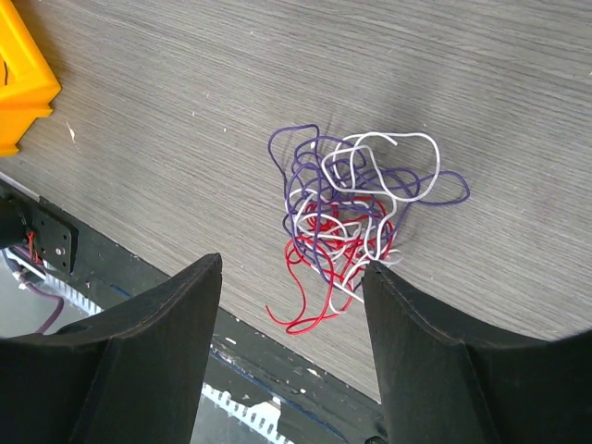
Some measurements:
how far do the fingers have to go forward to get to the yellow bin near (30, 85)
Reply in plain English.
It's 22.5 centimeters.
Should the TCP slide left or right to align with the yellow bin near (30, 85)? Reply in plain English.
The yellow bin near (30, 85)? left.
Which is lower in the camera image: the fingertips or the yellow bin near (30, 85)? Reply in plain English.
In the camera image, the fingertips appear lower than the yellow bin near (30, 85).
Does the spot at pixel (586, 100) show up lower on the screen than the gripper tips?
No.
